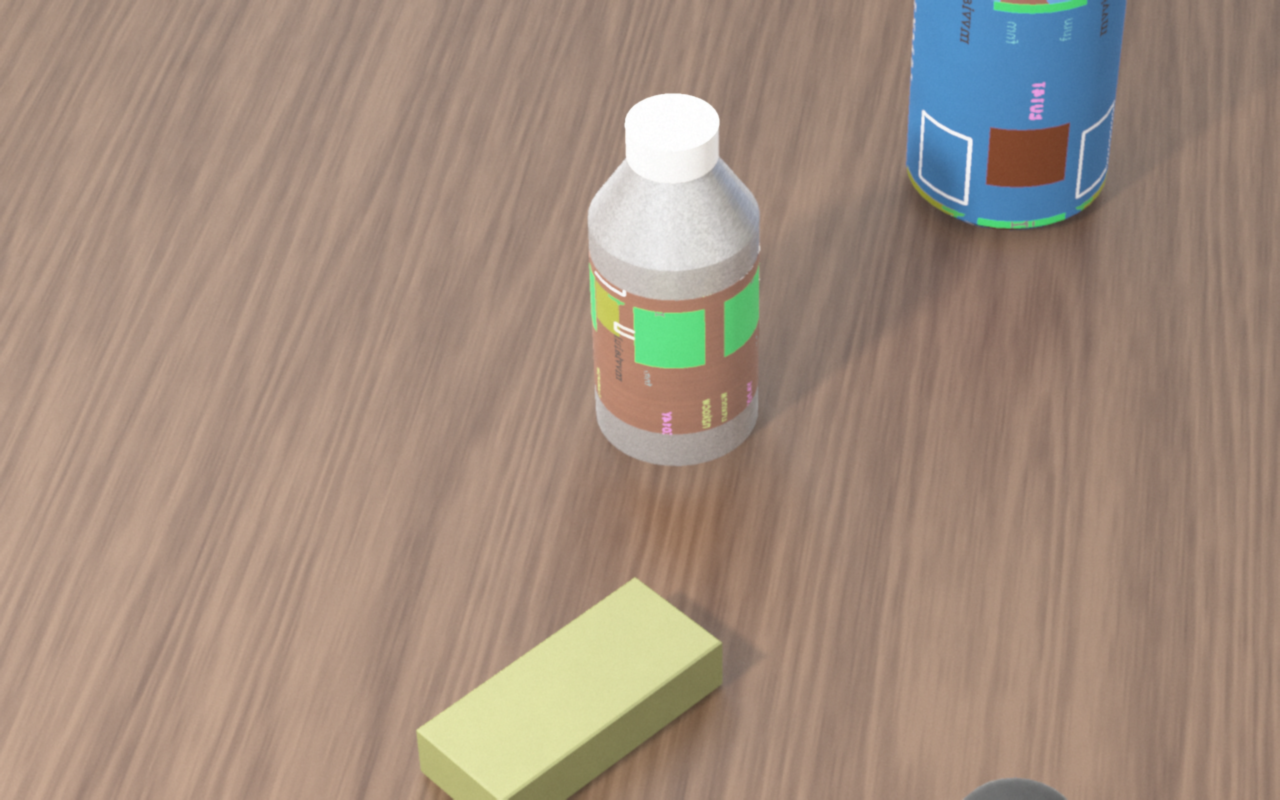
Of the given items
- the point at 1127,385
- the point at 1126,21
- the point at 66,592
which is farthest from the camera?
the point at 1126,21

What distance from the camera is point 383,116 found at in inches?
44.73

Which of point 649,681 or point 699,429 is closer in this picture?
point 649,681

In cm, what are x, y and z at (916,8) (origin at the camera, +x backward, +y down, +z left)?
(-104.1, -14.3, -10.1)

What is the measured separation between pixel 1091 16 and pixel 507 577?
0.945 ft

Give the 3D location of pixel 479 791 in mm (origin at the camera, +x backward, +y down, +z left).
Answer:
(-861, 118, 48)

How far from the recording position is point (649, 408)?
38.17 inches

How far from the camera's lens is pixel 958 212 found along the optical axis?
42.13 inches

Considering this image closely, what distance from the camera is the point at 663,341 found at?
94.7cm

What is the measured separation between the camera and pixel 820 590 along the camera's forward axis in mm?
941

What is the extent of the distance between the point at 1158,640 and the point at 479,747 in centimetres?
22.4

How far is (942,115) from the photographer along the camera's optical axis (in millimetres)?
1047

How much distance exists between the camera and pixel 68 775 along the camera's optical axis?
2.920ft

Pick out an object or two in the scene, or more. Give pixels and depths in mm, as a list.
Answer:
- block (573, 702): 880 mm

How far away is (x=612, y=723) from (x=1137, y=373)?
0.842ft

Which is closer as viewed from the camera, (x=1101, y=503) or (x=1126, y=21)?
(x=1101, y=503)

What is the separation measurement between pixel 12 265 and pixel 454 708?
30.1 cm

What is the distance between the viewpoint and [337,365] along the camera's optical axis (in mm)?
1028
